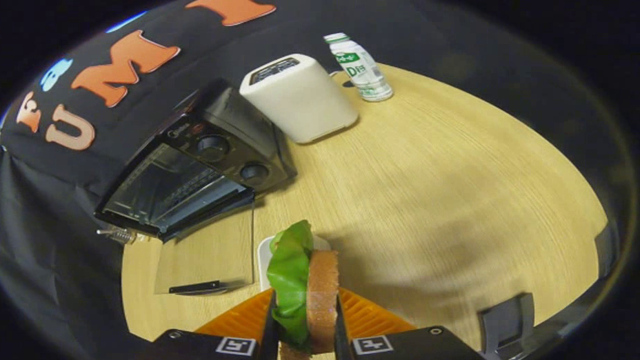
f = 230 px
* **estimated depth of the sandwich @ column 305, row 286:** 0.100 m
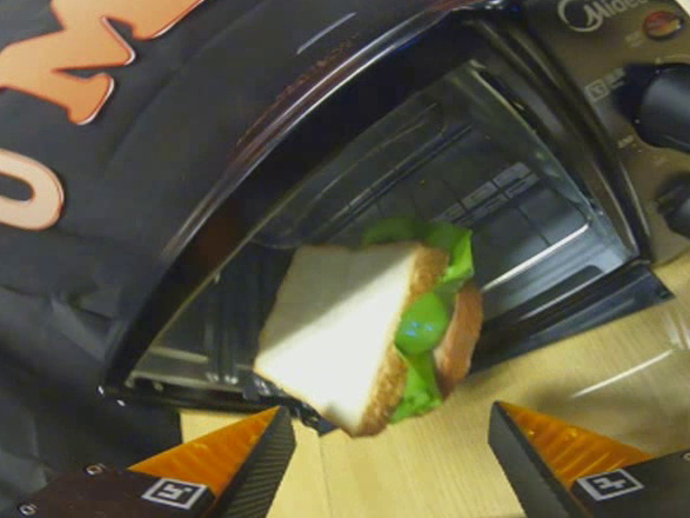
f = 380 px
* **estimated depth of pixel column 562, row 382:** 0.174 m
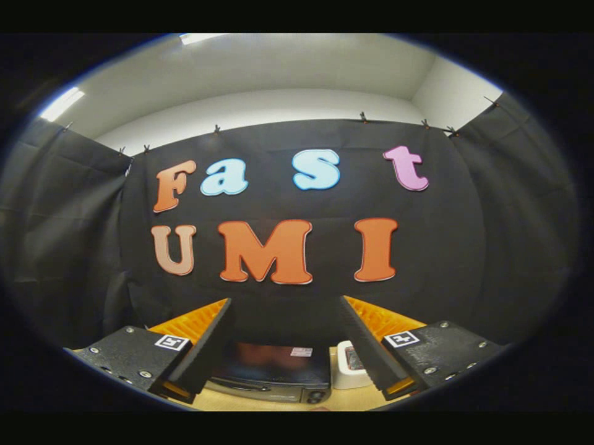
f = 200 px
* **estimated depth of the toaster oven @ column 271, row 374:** 0.403 m
